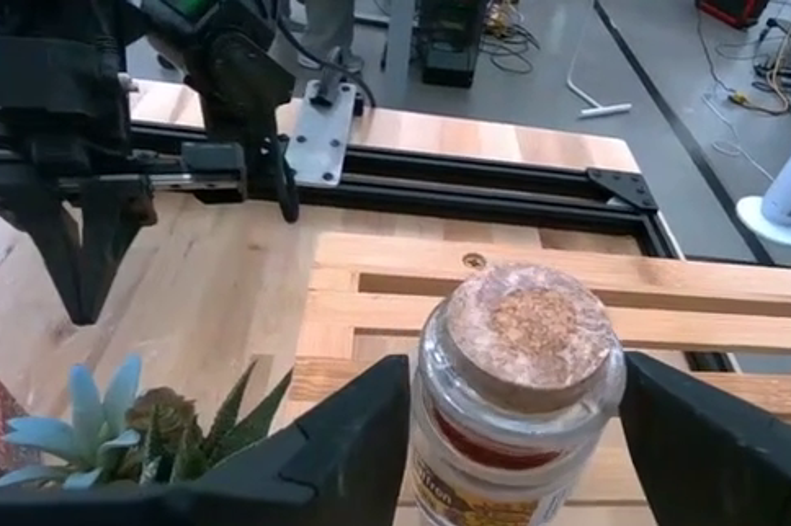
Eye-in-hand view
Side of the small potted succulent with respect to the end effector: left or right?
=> left
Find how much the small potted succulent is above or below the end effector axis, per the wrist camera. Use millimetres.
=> down 65 mm
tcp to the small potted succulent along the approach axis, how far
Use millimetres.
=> 67 mm
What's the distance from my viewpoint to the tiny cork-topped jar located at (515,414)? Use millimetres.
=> 83 mm
